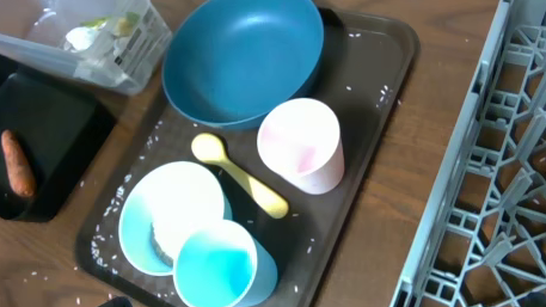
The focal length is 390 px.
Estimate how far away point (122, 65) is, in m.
0.486
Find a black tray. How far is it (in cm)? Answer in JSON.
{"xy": [6, 97], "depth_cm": 59.6}
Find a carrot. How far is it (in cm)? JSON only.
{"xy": [22, 182], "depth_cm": 49.2}
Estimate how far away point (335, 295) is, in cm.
37.8
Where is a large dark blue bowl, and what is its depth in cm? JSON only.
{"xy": [243, 57], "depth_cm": 50.5}
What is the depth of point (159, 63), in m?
0.543
